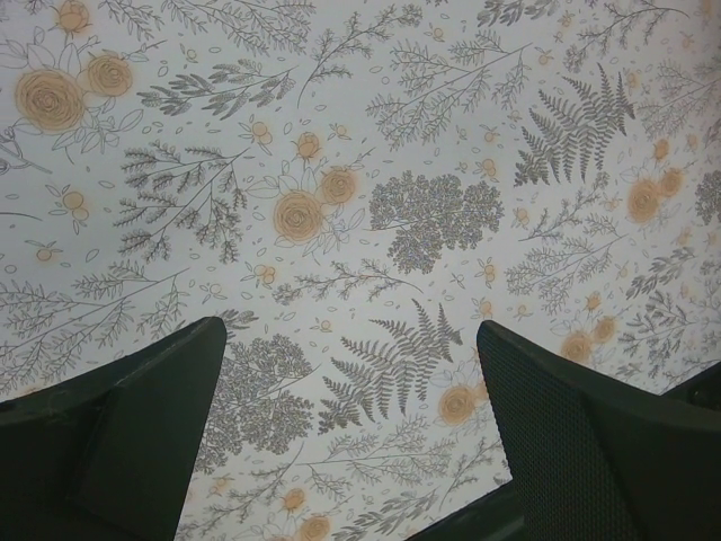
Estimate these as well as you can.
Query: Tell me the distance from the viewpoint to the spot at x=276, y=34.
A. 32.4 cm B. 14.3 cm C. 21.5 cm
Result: A
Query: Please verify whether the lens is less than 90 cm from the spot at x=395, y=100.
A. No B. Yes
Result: B
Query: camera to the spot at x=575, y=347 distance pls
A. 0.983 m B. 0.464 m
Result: B
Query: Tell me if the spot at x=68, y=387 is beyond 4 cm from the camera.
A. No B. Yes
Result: B
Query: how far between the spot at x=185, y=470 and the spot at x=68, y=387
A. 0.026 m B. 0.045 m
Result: B
